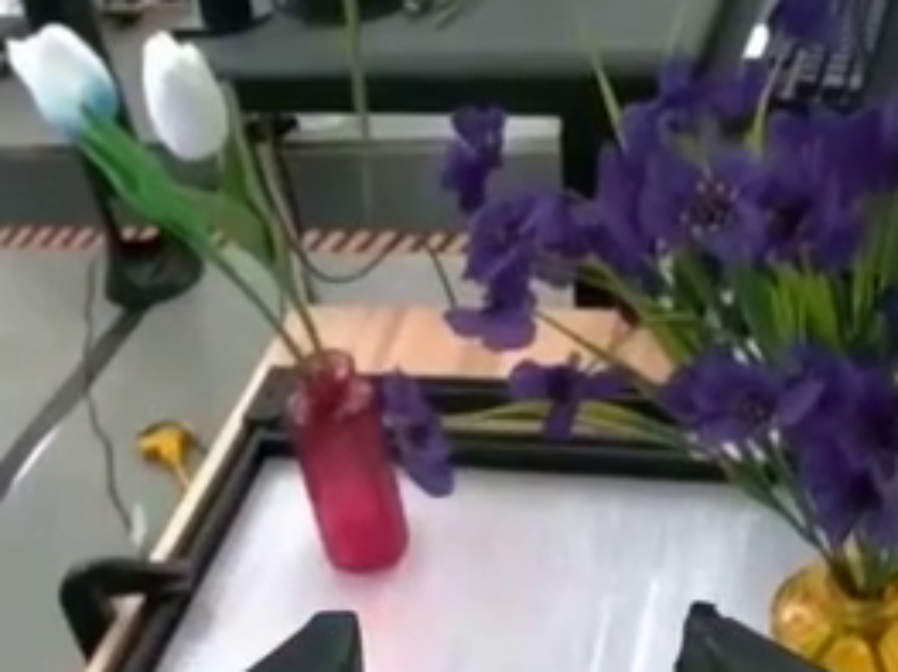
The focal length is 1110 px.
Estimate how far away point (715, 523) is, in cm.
63.5
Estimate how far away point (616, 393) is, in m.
0.340
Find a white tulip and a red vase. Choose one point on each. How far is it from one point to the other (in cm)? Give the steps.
White tulip: pixel (182, 86), depth ≈ 41.6 cm
Red vase: pixel (332, 411), depth ≈ 59.3 cm
Offset in the image plane ≈ 12.1 cm
Depth offset = 59.3 - 41.6 = 17.7 cm
Distance = sqrt(offset in the image plane^2 + depth offset^2) = sqrt(12.1^2 + 17.7^2) = 21.4 cm
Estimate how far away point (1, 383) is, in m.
2.442
